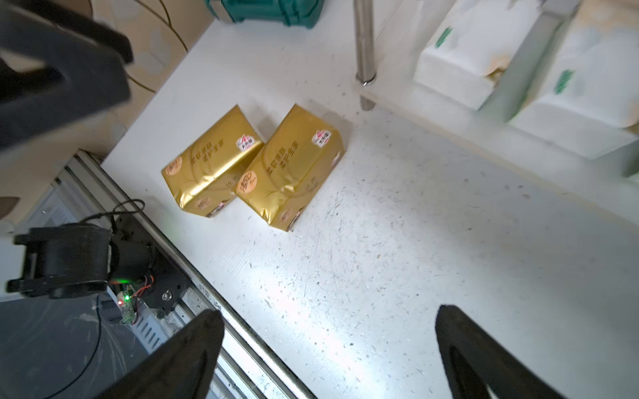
How far off is the shelf leg from the hand's fingertips? Report lengths in inches.
Something like 11in.

How far off is the white tissue box located at 580,108 from the hand's fingertips? Report lengths in inches.
Something like 12in.

